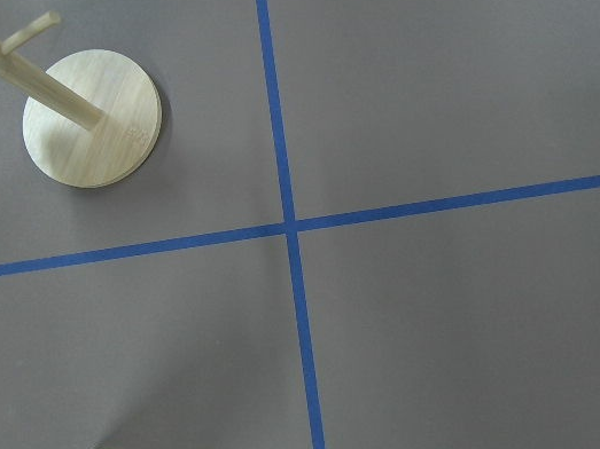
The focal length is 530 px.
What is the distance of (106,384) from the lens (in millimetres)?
469

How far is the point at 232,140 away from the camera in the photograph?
0.480 metres

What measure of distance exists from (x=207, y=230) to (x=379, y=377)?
0.193m

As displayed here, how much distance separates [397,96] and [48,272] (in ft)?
1.138

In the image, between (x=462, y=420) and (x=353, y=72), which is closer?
(x=462, y=420)

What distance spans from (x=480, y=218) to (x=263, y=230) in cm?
18.5

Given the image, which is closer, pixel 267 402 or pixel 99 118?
pixel 267 402

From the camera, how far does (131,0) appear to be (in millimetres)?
509

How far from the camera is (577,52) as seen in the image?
1.470 feet

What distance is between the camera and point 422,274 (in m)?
0.444

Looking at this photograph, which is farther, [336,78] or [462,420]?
[336,78]

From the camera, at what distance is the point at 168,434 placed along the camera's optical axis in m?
0.456

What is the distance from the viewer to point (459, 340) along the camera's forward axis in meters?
0.434

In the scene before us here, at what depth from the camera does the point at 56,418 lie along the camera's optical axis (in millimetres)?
471

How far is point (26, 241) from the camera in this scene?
1.621 feet

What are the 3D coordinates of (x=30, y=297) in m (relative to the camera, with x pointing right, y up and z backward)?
(-0.239, -0.065, -0.487)

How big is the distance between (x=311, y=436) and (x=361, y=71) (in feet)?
1.036

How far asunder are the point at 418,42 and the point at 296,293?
246 millimetres

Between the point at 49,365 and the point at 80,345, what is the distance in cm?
3.3

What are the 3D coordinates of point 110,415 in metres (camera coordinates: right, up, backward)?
(-0.161, -0.163, -0.465)

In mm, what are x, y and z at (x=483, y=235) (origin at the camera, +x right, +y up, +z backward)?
(154, -9, -441)
